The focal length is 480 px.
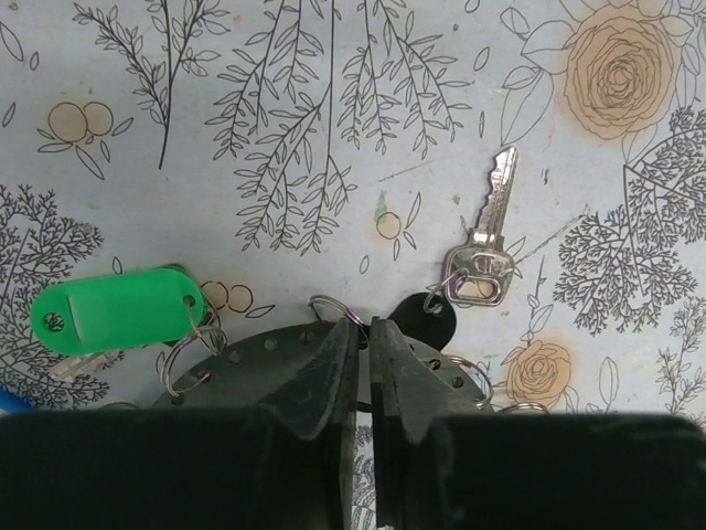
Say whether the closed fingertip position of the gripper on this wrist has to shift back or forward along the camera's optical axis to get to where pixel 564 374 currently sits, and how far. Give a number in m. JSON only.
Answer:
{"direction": "forward", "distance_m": 0.025}

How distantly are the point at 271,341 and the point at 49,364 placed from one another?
6.7 cm

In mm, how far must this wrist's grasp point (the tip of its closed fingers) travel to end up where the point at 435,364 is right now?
29

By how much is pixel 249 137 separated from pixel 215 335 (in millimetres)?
61

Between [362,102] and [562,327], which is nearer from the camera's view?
[362,102]

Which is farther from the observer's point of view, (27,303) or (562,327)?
(562,327)

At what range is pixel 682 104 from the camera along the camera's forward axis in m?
0.153

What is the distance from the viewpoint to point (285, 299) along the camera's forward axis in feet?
0.498

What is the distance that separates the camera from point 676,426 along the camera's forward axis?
0.103 feet

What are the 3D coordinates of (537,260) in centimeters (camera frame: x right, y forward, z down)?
(6.4, 16.0, -0.2)

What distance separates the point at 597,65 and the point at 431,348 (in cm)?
10.5

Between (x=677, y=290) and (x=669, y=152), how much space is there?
0.052 meters

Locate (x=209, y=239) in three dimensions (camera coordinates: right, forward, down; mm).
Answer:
(-43, 144, -8)

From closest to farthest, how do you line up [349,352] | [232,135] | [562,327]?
[349,352] → [232,135] → [562,327]

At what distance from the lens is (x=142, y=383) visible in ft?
0.501

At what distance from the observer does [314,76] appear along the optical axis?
13.6cm

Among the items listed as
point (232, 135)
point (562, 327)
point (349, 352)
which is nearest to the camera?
point (349, 352)

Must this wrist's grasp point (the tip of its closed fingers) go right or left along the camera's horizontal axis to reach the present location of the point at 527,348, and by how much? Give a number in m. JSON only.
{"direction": "right", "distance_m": 0.058}

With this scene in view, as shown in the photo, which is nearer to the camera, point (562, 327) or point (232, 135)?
point (232, 135)

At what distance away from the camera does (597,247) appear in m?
0.162

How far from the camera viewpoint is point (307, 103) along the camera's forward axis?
13.8 cm

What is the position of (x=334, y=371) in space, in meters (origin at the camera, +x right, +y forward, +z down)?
(-0.004, 0.096, 0.022)

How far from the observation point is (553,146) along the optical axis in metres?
0.151

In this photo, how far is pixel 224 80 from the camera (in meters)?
0.133

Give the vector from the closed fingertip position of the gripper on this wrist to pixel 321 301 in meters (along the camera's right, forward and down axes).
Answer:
(-0.015, 0.004, -0.008)

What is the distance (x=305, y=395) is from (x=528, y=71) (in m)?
0.120

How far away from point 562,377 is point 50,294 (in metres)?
0.172
